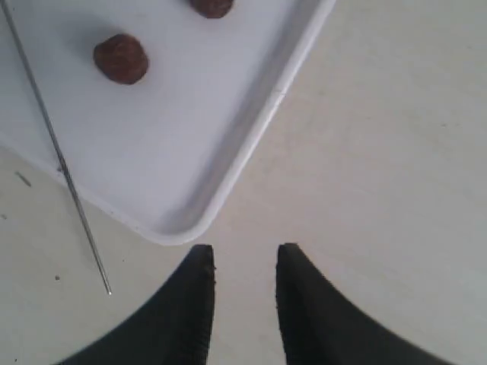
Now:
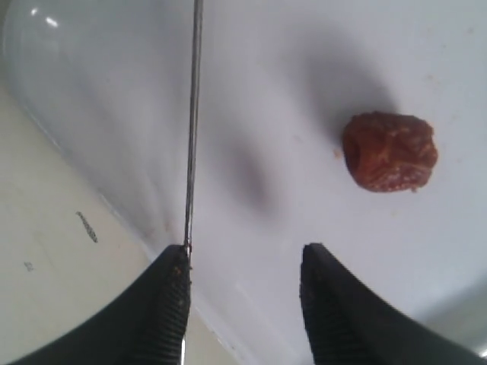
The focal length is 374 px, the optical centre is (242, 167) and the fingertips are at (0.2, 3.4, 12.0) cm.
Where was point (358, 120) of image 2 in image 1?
[97, 48]
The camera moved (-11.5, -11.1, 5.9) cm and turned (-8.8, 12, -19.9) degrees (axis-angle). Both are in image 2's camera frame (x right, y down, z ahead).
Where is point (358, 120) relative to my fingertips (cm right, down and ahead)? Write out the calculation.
In image 1: (97, 48)
Lens distortion: small
Corrected for the turn = (97, 48) rotated by (8.8, -12, 19.9) degrees = (55, -102)
Parallax in x = 55 - 358 = -303 px
Pixels from centre = 55 - 242 = -187 px
Depth = (focal length * move right - pixels from centre * move ahead) / parallax = (374 * (-11.5) - (-187) * 5.9) / (-303) = (-4301 - (-1103.3)) / (-303) = -3197.7 / (-303) = 10.6 cm
Right of the camera = (x - centre x) * depth / focal length = (358 - 242) * 10.6 / 374 = 3.3 cm
Down from the camera = (y - centre y) * depth / focal length = (120 - 167) * 10.6 / 374 = -1.3 cm
Offset = (right, down, depth) - fingertips = (3.3, -1.3, 10.6) - (0.2, 3.4, 12.0) = (3.1, -4.7, -1.4) cm
Would the fingertips close on that exact spot? no
